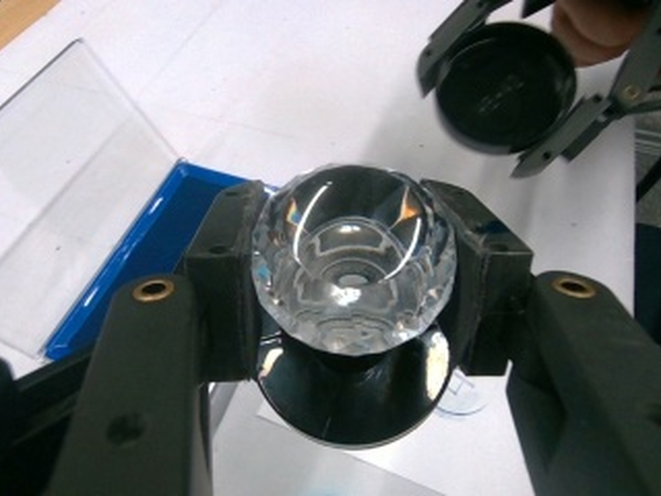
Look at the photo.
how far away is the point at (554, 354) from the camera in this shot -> approximately 6.8 centimeters
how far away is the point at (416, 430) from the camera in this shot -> approximately 20.4 centimeters
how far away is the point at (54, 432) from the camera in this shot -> approximately 6.4 centimeters
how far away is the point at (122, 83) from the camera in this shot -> approximately 34.7 centimeters
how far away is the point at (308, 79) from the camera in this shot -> approximately 33.9 centimeters
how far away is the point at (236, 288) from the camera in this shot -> approximately 8.0 centimeters
